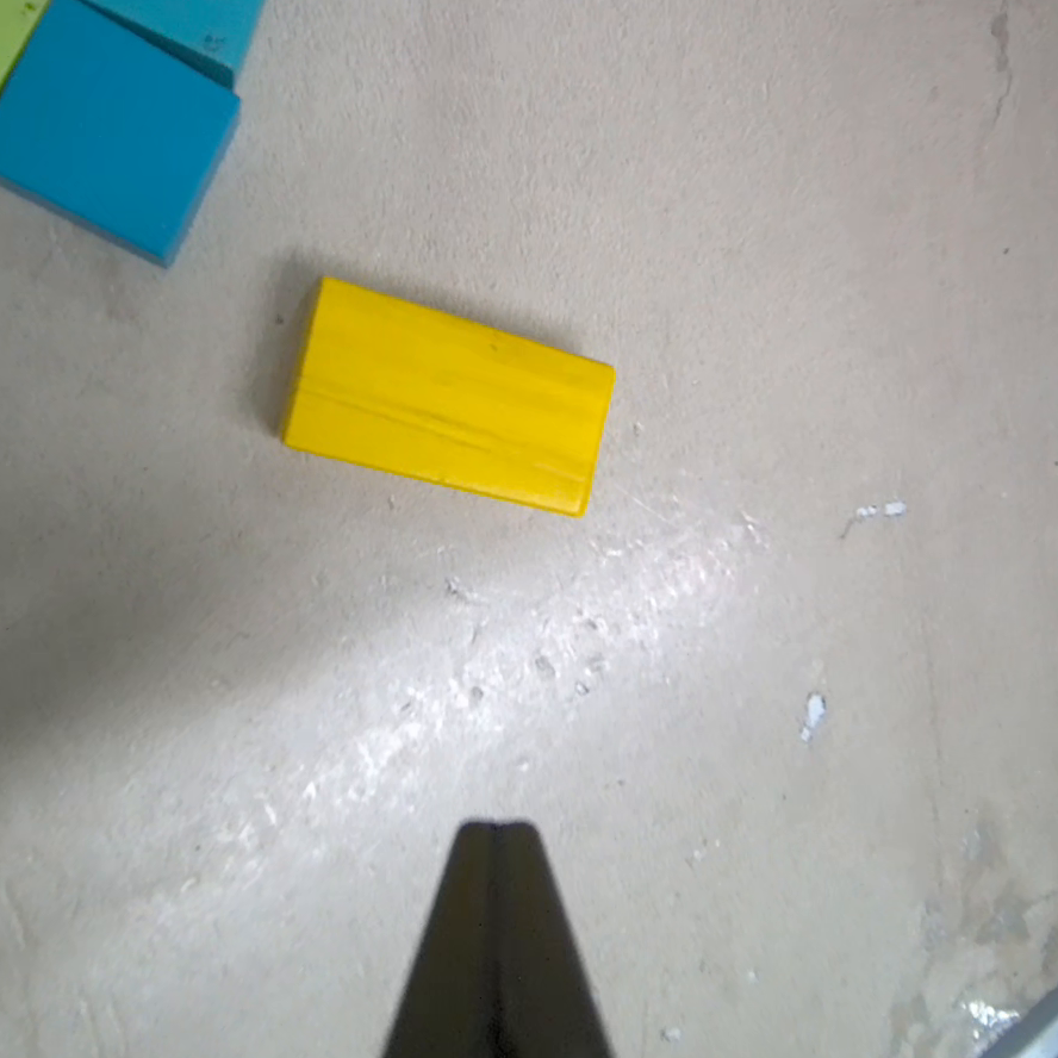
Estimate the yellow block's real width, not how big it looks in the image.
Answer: Approximately 28 mm.
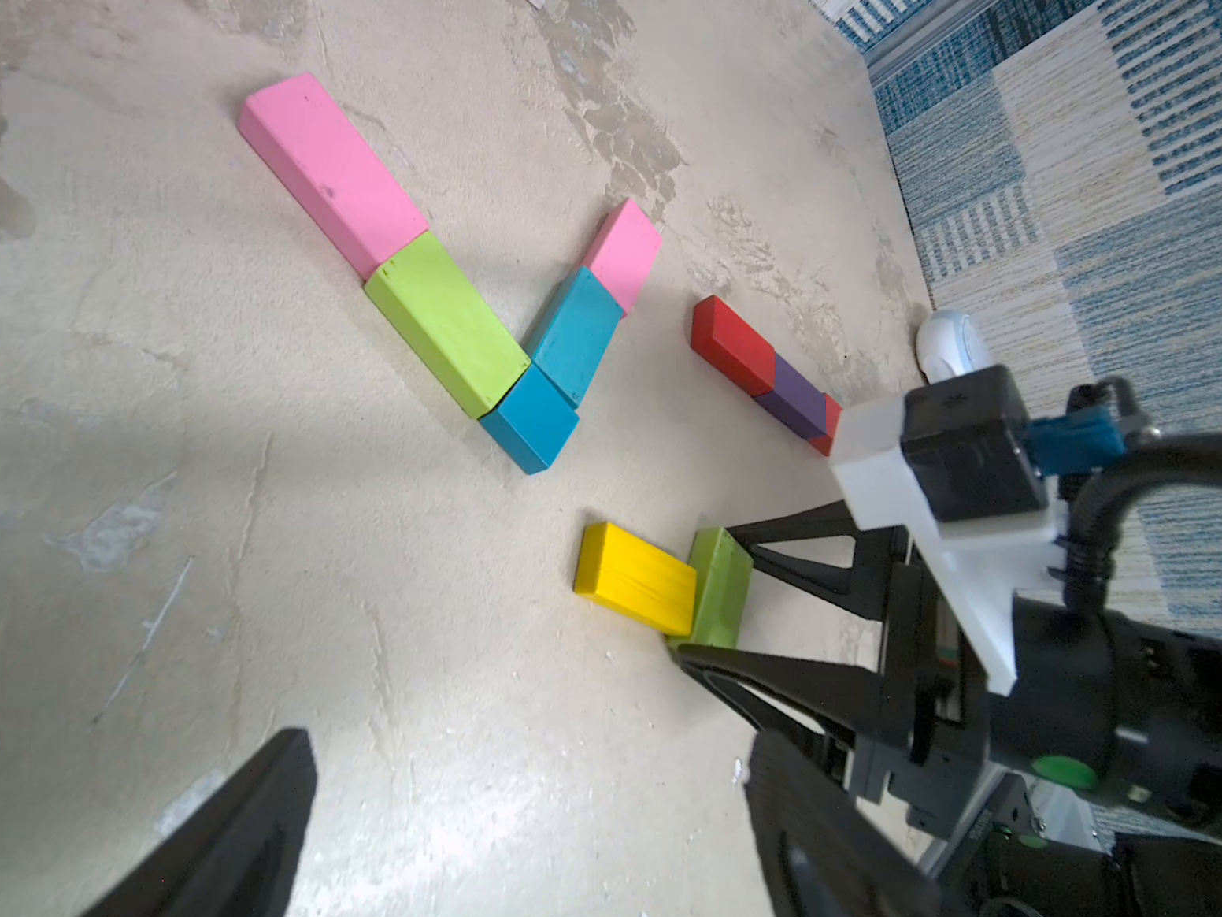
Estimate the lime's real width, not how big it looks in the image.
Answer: Approximately 31 mm.
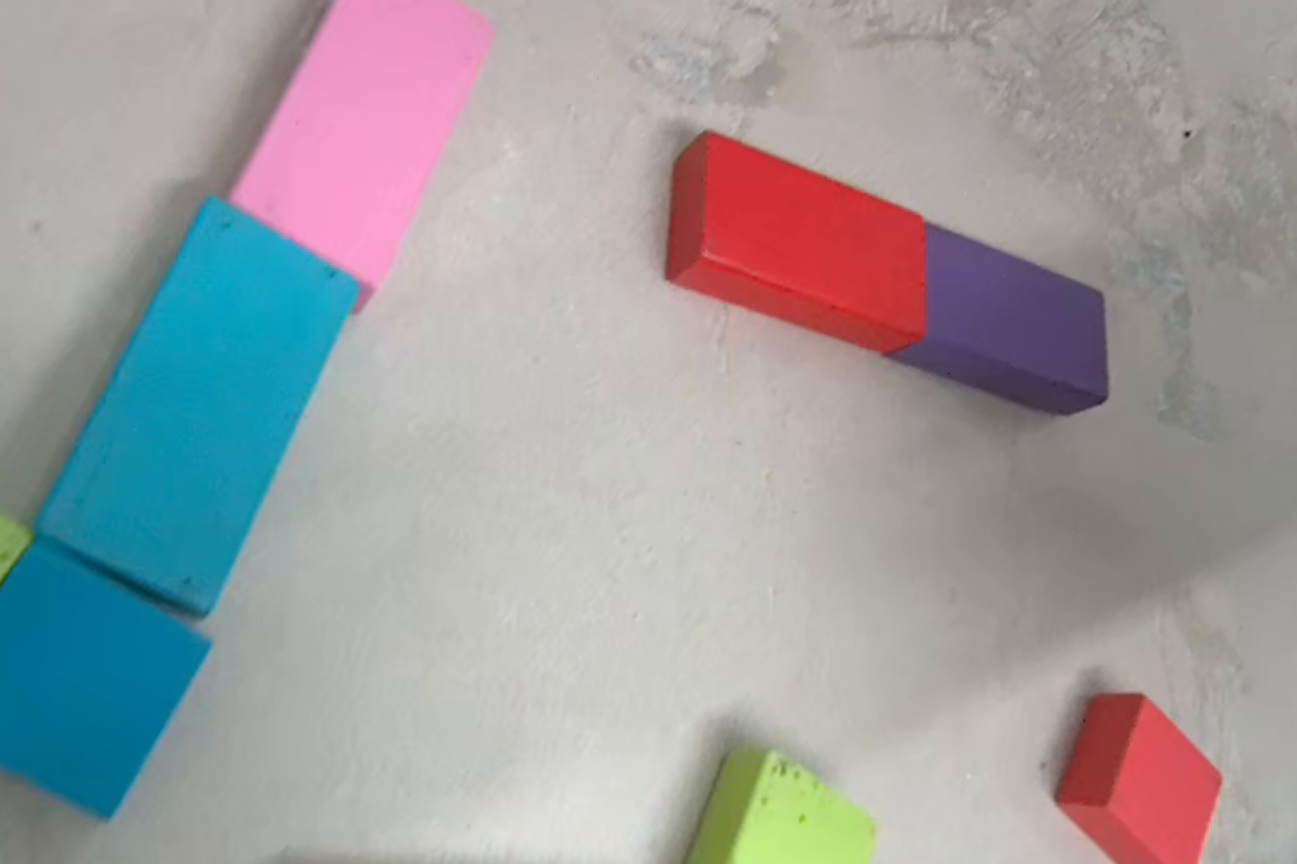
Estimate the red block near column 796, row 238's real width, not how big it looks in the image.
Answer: Approximately 32 mm.
